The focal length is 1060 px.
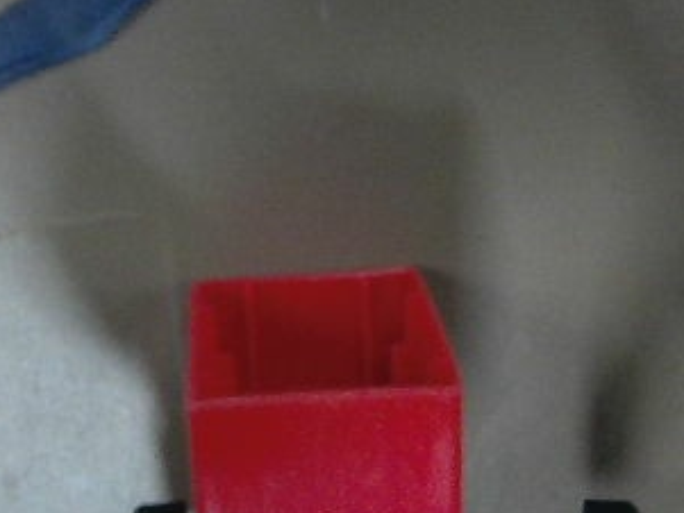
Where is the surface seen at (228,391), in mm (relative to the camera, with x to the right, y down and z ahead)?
(-14, 17, 135)

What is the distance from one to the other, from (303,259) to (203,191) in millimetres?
17

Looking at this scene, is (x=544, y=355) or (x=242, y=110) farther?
(x=544, y=355)

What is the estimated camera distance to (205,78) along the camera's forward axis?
0.13 metres

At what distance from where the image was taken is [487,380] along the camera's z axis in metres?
0.16

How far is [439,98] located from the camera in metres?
0.14

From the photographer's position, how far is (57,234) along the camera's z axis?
0.14 metres

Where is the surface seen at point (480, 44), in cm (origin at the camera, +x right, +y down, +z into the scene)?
(1.8, -2.7, 13.5)

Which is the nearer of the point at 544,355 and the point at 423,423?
the point at 423,423

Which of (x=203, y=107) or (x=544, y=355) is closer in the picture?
(x=203, y=107)

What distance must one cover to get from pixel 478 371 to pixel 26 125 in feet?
0.24

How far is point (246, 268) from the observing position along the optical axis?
146 mm

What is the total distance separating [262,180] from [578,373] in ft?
0.18

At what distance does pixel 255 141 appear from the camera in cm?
13.8

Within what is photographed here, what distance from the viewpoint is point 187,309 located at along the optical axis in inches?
5.79

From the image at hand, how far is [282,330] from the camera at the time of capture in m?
0.14

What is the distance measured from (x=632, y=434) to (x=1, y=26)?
10.8 centimetres

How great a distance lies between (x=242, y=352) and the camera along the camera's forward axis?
143 millimetres

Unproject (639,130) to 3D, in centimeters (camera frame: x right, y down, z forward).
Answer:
(4.0, -1.7, 14.3)

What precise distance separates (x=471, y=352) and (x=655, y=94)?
45mm
